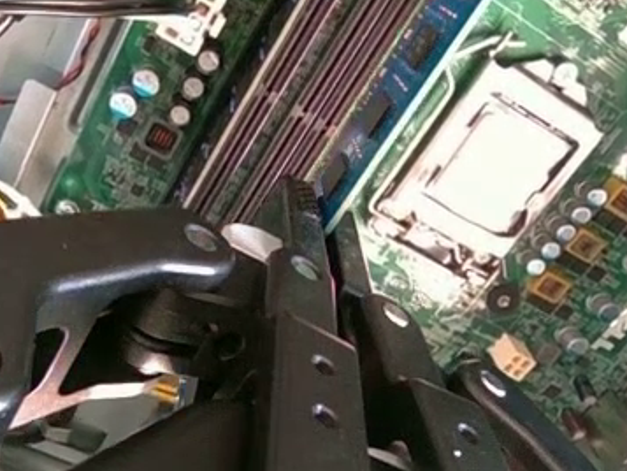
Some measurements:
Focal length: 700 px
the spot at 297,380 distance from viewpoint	9 cm
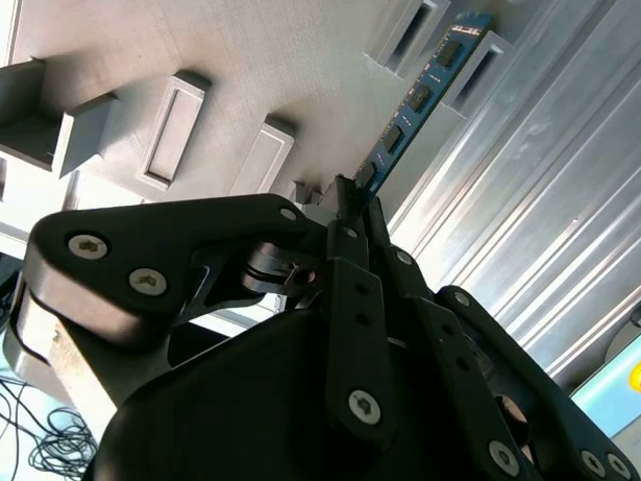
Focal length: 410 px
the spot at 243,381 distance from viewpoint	7 cm
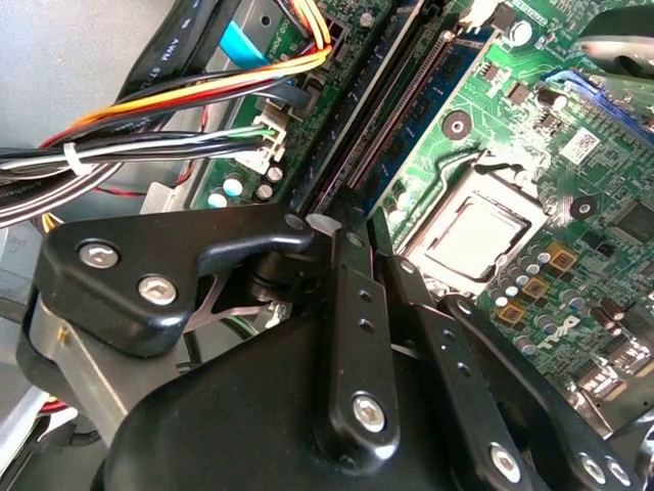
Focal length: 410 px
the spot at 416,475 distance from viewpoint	7 cm
